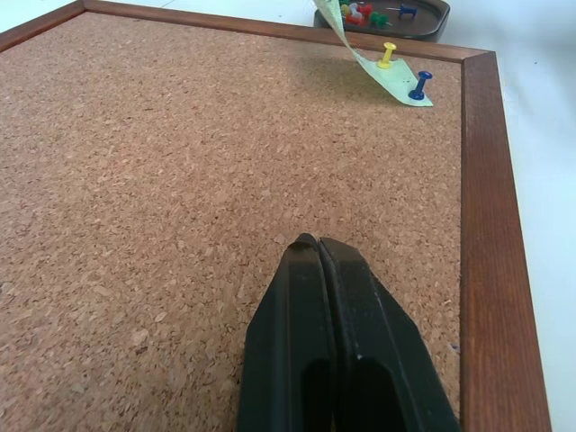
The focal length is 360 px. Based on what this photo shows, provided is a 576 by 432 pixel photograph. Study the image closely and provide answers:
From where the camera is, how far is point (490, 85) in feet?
0.591

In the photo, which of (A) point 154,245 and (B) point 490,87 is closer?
(A) point 154,245

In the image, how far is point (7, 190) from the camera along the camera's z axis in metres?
0.127

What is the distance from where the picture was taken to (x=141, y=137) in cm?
15.0

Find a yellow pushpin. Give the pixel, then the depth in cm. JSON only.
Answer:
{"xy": [387, 56], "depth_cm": 19.5}

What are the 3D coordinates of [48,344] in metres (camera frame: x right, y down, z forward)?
(-0.061, 0.032, 0.089)

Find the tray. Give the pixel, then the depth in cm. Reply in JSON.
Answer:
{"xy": [423, 15], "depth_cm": 25.3}

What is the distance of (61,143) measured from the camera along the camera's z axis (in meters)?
0.147

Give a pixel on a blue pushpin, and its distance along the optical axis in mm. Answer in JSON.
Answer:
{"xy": [419, 85], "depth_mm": 170}

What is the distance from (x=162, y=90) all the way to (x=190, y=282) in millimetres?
117

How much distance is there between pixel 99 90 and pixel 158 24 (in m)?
0.091

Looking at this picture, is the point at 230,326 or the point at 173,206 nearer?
the point at 230,326

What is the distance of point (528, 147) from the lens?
0.166 metres

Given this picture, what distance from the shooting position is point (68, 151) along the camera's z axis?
0.469 feet

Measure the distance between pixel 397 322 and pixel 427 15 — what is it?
261 millimetres

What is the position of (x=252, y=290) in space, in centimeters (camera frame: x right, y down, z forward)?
(-1.0, 2.1, 10.1)

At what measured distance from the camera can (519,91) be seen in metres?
0.200

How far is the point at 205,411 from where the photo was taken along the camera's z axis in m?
0.079

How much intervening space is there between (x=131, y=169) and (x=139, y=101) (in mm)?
52

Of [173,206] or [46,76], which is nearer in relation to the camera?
[173,206]
